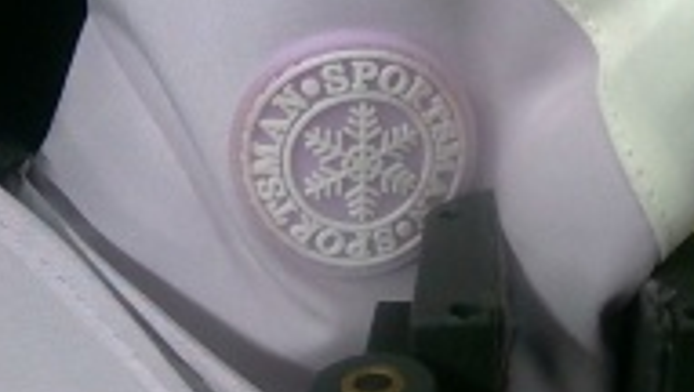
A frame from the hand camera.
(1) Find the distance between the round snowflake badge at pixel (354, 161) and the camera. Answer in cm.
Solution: around 9.2 cm
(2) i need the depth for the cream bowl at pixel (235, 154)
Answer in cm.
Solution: no cream bowl in view
